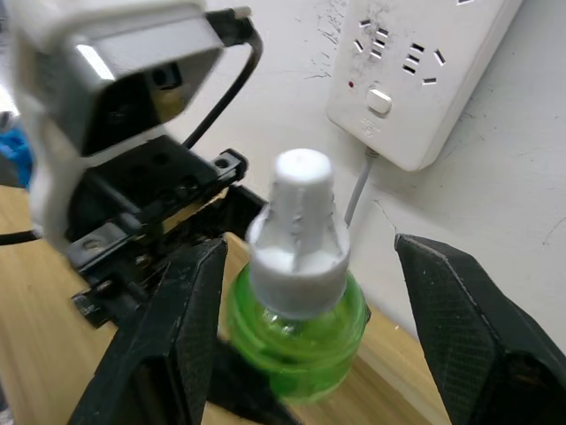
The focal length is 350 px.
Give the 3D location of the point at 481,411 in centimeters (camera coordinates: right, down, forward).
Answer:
(3.7, 3.8, 6.4)

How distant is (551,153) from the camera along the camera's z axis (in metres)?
0.188

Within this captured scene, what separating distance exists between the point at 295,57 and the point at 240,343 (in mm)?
254

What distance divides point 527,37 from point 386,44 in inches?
2.79

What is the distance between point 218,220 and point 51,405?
24.1cm

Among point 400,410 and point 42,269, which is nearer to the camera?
point 400,410

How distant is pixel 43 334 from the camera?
31.1 cm

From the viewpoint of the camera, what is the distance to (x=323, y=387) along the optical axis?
0.363ft

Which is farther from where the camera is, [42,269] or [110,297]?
[42,269]

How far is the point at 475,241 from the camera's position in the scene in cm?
24.8

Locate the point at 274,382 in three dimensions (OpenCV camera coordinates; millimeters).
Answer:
(-3, 51, 103)

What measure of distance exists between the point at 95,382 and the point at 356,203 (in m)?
0.279

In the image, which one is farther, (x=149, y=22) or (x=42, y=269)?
(x=42, y=269)

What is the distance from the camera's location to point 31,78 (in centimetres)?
9.3

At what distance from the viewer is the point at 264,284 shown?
9.2 centimetres

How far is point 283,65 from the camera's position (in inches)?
12.06

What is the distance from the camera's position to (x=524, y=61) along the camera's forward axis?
0.580 ft

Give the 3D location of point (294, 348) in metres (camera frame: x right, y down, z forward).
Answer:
(0.003, 0.040, 0.101)

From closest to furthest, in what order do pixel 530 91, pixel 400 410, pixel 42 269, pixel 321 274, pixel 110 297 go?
pixel 321 274 < pixel 110 297 < pixel 530 91 < pixel 400 410 < pixel 42 269

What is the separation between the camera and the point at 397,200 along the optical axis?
0.282 metres

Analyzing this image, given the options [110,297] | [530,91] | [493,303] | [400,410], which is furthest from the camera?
[400,410]

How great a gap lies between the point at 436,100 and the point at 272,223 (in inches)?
6.25

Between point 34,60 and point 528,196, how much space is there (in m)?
0.247
